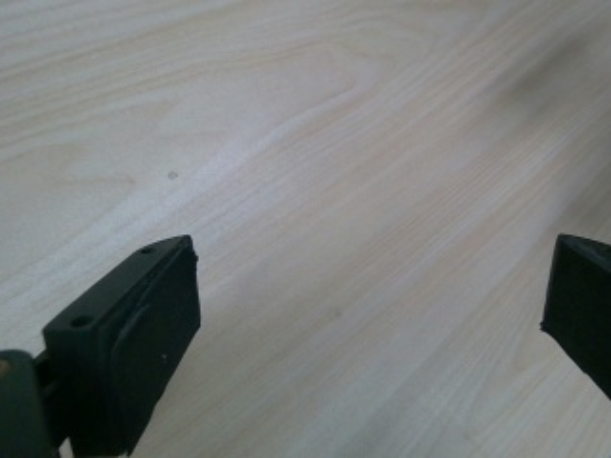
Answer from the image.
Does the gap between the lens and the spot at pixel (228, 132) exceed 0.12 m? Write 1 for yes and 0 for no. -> 1
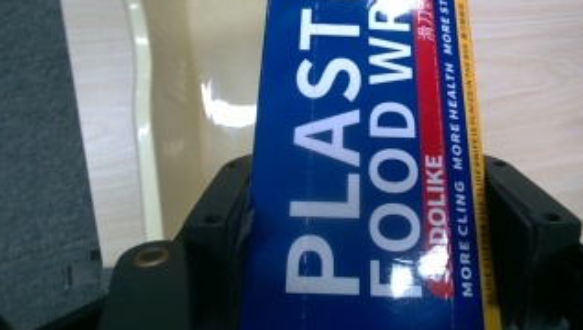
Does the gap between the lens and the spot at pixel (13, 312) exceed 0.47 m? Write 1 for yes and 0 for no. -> 1
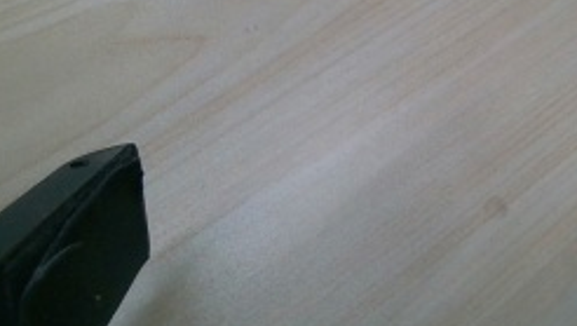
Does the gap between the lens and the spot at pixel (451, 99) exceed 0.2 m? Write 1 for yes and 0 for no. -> 0
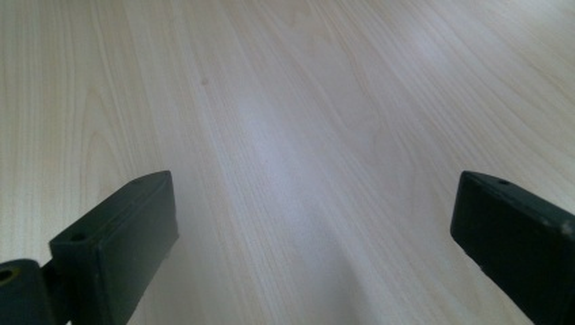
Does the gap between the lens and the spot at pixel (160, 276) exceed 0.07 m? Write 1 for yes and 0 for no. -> 1
